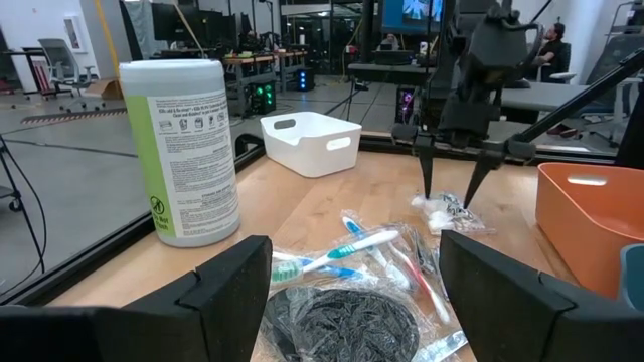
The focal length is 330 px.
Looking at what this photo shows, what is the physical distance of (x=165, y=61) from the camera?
0.356 meters

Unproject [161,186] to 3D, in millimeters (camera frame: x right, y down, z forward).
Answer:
(-183, 3, 364)

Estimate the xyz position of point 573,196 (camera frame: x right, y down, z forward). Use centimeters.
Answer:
(34.9, 1.7, 45.3)

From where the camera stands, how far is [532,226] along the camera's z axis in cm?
44.4

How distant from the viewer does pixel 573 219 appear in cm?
33.5

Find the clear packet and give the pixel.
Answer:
(448, 213)

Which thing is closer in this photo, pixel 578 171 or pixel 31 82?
pixel 578 171

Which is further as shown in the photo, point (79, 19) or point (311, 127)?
point (79, 19)

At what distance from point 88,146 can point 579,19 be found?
5461mm

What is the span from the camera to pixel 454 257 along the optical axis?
0.095 metres

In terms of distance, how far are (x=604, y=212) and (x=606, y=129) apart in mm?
3726

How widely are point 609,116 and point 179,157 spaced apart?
125.58 inches

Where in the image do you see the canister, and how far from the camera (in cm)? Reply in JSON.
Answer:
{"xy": [179, 151], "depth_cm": 34.9}

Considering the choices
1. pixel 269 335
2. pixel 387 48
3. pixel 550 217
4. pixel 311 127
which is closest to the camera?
pixel 269 335

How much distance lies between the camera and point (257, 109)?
476.5cm

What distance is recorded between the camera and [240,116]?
468.8 cm

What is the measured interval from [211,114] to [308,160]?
0.257m

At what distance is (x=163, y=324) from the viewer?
48 millimetres

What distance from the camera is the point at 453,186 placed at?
1.877ft
